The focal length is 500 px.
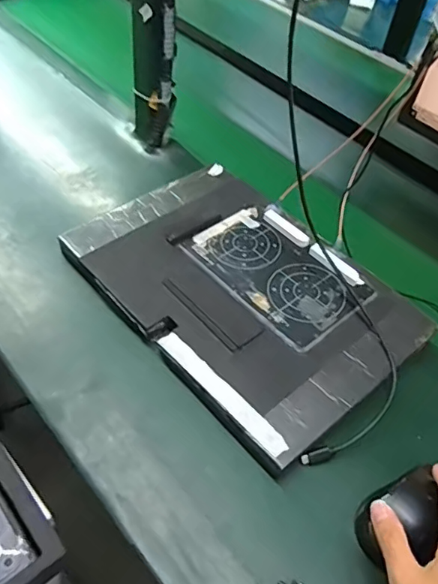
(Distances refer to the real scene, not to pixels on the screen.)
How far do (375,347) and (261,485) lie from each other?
0.628 ft

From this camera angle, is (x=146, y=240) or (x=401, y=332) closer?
(x=401, y=332)

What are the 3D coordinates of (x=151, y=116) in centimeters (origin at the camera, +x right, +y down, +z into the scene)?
(-10.1, -26.3, 76.6)

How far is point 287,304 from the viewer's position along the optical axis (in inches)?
22.10

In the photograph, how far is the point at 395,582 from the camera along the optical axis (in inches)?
14.33

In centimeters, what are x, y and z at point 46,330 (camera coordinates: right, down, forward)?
(-18.9, 4.3, 55.7)

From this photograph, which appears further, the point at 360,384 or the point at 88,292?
the point at 88,292

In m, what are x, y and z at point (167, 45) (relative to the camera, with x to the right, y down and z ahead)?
(-0.068, -0.329, 0.683)

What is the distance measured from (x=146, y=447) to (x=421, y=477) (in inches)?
10.10

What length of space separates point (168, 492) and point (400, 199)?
71.8cm

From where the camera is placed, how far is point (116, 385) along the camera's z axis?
1.689ft

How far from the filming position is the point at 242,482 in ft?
1.495

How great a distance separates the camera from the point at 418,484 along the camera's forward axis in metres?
0.440

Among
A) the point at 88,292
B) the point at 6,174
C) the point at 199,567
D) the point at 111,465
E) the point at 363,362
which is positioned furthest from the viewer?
the point at 6,174

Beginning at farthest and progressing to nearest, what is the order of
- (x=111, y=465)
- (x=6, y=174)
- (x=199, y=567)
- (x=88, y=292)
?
(x=6, y=174)
(x=88, y=292)
(x=111, y=465)
(x=199, y=567)

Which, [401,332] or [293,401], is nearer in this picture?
[293,401]

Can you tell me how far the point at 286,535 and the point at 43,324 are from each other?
335mm

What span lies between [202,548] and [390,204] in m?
0.738

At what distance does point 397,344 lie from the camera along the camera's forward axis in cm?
53.7

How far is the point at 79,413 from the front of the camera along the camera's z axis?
19.59 inches

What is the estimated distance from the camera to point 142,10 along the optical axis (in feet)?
2.145

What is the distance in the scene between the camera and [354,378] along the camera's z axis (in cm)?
50.8

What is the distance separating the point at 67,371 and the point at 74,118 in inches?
18.94
